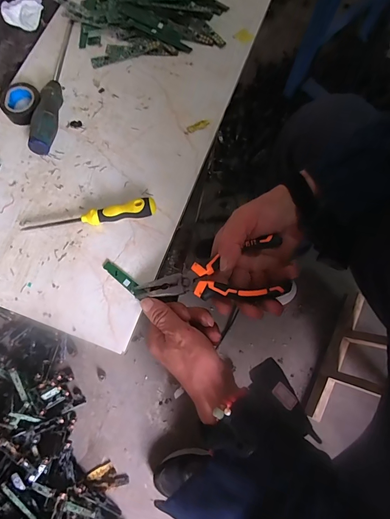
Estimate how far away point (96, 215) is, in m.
0.37
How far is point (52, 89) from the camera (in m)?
0.43
